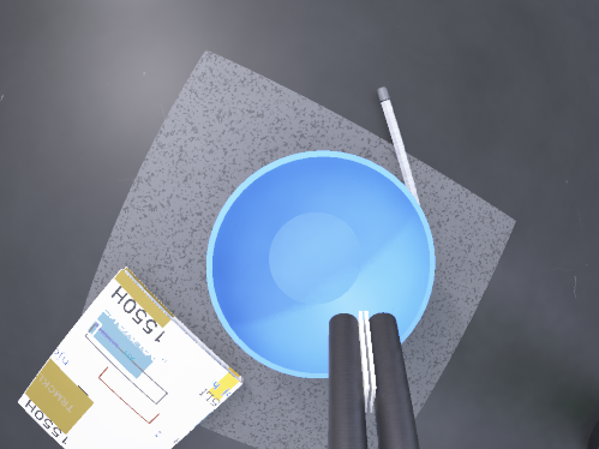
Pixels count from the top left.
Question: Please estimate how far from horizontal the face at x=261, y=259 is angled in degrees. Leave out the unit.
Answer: 35

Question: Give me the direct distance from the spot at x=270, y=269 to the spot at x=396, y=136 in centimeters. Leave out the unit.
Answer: 12.9

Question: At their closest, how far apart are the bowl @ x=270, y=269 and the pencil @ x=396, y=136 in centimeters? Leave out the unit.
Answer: 2.8

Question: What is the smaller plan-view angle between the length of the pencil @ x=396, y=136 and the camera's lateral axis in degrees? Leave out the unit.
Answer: 73

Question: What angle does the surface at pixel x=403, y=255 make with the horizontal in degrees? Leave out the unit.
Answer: 54

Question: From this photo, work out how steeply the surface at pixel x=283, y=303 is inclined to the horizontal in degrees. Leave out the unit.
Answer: 34

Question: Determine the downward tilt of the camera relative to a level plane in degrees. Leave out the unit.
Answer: 85

